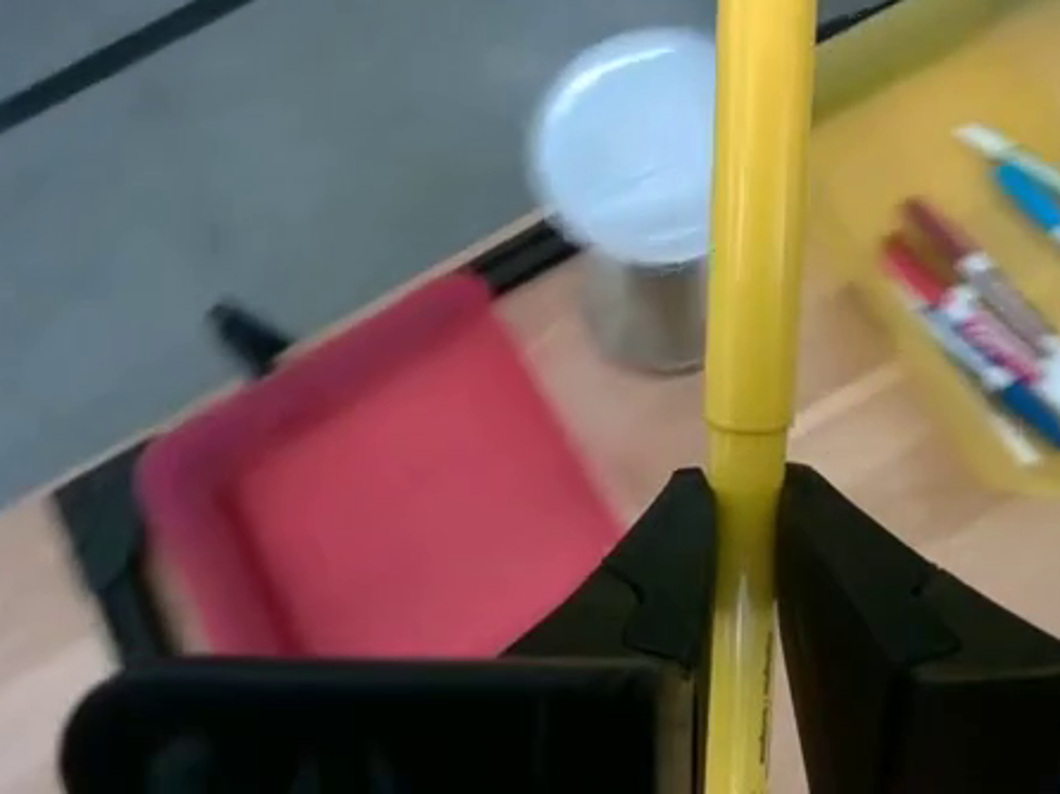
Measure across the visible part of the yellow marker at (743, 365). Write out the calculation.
Physical size ≈ 1.1 cm
Edges: (707, 364), (795, 367)
Size in pixels = sqrt((795 - 707)^2 + (367 - 364)^2) = 88 px
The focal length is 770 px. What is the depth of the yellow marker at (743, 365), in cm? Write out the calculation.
Depth = focal length * physical size / size in pixels = 770 * 1.1 / 88 = 9.6 cm
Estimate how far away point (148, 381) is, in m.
1.27
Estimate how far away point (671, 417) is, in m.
0.42
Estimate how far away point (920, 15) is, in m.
0.42
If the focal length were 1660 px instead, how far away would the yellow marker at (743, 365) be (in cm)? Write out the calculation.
Depth = focal length * physical size / size in pixels = 1660 * 1.1 / 88 = 20.8 cm
